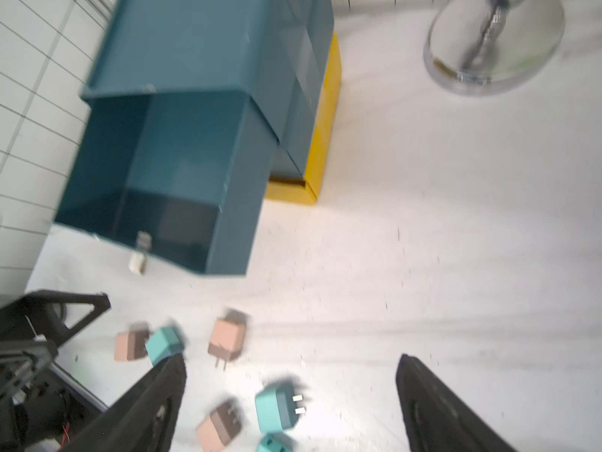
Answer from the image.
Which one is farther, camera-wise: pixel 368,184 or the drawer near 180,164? Pixel 368,184.
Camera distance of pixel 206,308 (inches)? 16 in.
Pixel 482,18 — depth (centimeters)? 35 cm.
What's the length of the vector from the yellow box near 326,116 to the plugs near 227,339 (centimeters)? 32 cm.
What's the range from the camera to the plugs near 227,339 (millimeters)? 346 mm.
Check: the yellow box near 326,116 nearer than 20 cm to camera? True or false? False.
